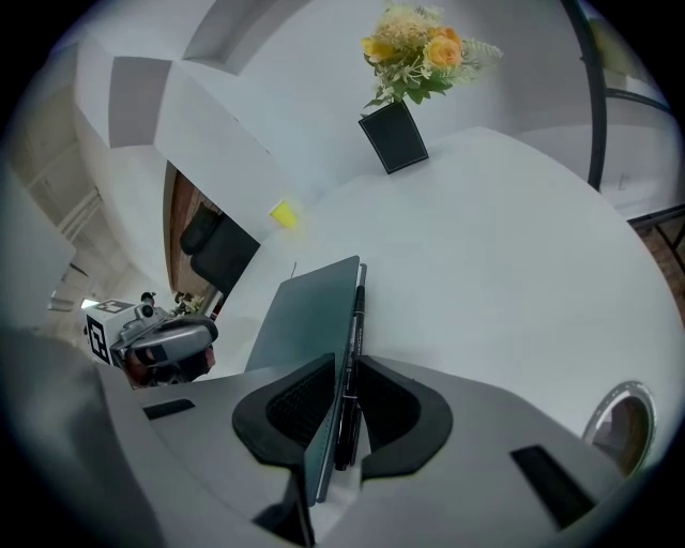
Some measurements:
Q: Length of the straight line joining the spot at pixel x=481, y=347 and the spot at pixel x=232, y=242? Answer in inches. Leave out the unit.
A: 41.3
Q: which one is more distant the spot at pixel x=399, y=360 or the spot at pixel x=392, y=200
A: spot at pixel x=392, y=200
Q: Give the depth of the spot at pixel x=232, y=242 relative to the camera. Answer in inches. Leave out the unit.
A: 31.8
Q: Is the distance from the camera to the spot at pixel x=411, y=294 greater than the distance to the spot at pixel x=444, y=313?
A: yes
